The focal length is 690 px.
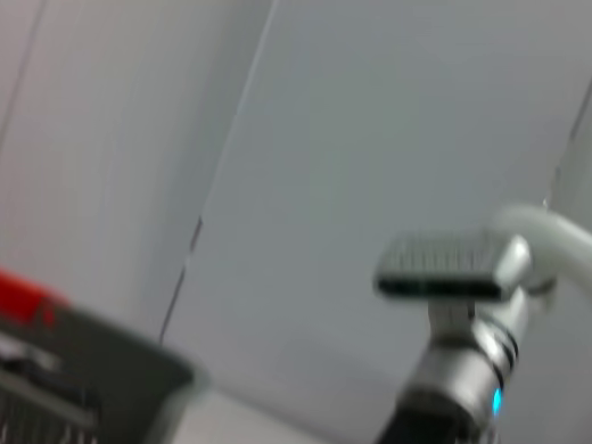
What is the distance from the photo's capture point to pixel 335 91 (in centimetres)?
84.9

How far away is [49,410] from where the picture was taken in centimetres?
42.9

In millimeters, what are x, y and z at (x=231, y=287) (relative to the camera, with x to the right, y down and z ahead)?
(-82, 84, 891)

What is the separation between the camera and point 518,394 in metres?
0.843

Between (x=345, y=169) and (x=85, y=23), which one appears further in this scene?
(x=345, y=169)

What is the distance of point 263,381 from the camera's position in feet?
2.908

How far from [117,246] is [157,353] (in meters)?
0.362

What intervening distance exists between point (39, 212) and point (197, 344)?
0.357 metres

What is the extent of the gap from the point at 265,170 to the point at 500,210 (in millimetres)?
289

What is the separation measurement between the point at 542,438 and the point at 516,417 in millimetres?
40

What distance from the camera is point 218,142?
875 mm

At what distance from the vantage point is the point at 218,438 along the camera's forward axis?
0.755 metres

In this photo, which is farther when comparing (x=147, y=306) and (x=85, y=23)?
(x=147, y=306)

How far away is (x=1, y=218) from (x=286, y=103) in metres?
0.403

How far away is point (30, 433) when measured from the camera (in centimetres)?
43.1

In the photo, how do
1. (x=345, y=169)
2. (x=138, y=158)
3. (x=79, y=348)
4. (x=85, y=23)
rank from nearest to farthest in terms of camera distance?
(x=79, y=348) → (x=85, y=23) → (x=138, y=158) → (x=345, y=169)

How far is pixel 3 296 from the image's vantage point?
1.453 ft

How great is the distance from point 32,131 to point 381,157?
422mm

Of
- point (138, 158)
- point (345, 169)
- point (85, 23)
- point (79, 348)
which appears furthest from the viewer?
point (345, 169)

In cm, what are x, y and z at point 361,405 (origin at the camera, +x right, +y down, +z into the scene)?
(8.1, 22.6, 85.9)

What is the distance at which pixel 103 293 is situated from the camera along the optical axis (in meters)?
0.746

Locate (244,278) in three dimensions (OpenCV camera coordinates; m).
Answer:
(-0.066, 0.072, 0.887)

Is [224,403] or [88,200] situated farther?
[224,403]
